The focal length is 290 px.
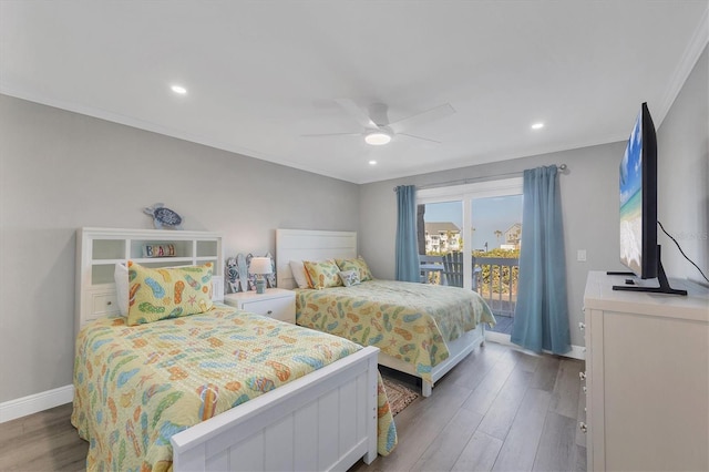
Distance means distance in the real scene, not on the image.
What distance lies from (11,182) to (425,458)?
351 centimetres

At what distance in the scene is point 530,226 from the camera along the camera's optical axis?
3.53 meters

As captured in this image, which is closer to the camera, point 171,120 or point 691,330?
point 691,330

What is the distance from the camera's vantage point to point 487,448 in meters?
1.90

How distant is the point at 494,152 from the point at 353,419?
11.0 ft

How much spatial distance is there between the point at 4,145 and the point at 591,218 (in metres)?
5.33

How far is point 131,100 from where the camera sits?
7.70 ft

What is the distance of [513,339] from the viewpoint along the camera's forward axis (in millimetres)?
3609

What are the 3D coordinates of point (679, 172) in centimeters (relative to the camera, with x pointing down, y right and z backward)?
(-43, 218, -196)

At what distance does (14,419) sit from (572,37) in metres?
4.48

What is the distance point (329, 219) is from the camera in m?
4.80

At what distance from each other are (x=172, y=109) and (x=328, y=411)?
2640 millimetres

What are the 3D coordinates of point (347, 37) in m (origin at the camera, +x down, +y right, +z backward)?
(-1.10, -0.04, -1.61)

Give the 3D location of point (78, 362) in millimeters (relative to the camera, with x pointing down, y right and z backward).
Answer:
(906, -1975, -2090)

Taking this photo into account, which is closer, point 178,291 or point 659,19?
point 659,19

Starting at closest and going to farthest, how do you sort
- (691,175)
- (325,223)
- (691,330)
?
(691,330) < (691,175) < (325,223)

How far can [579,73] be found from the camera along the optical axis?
1943 millimetres

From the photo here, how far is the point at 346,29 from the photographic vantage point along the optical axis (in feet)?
5.11

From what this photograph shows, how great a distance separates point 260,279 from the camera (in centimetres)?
354

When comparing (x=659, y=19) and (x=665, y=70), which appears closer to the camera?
(x=659, y=19)

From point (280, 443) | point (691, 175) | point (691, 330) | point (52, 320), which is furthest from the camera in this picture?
point (52, 320)

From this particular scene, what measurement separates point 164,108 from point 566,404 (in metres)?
4.14

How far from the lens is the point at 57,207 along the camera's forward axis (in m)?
2.36
